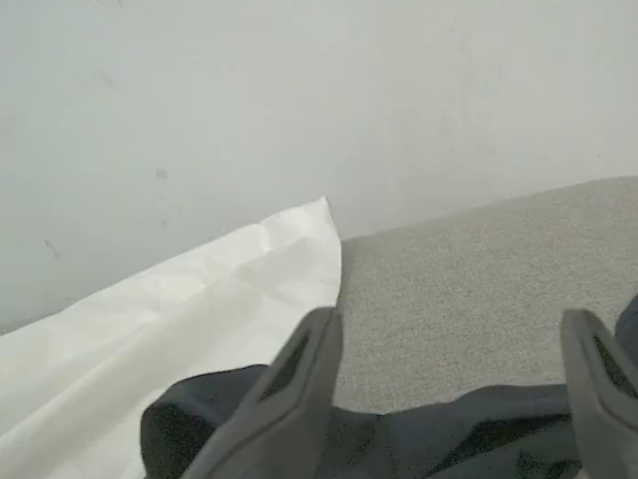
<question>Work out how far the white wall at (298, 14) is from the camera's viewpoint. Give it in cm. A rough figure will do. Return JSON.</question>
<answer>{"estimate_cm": 50}</answer>
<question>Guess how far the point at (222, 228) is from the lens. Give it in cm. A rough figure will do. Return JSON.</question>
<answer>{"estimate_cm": 60}</answer>
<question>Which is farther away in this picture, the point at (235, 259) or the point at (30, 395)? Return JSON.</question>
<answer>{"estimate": "point at (235, 259)"}</answer>
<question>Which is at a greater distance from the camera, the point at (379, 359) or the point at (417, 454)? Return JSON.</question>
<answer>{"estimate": "point at (379, 359)"}</answer>
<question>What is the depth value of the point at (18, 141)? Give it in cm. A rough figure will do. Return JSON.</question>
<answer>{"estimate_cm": 56}</answer>
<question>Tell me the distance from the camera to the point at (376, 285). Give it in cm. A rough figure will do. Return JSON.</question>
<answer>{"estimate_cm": 37}</answer>
